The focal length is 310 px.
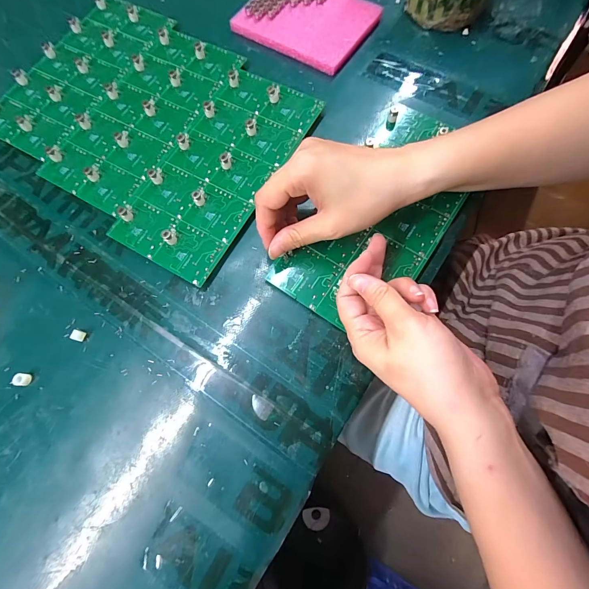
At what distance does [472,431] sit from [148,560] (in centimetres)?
23.1

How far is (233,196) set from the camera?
0.294 metres

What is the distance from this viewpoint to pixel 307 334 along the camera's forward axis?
26.1 cm

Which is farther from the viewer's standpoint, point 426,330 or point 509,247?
point 509,247

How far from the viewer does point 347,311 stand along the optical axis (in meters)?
0.227

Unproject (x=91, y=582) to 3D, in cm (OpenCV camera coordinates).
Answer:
(-14.0, 19.8, 21.5)

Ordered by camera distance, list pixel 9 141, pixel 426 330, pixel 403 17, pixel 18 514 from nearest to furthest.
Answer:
pixel 426 330, pixel 18 514, pixel 9 141, pixel 403 17

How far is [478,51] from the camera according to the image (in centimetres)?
34.5

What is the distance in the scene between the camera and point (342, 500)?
82.3cm

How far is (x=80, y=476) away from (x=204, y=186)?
0.854 ft

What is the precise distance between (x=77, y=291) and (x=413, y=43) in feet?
1.445

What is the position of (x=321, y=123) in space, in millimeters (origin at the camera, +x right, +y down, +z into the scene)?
(28, -179, 328)

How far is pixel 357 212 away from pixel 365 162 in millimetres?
34

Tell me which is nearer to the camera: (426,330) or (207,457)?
(426,330)

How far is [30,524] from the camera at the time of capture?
22.7 cm

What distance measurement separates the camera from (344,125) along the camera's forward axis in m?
0.328

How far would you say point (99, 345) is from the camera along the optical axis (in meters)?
0.265

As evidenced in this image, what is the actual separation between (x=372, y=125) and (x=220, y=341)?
264mm

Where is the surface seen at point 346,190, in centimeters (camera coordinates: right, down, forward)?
(3.6, -7.2, 21.6)

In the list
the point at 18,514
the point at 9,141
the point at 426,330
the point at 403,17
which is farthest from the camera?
the point at 403,17

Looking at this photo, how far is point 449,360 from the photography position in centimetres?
17.3

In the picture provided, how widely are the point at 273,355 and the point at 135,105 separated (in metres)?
0.300
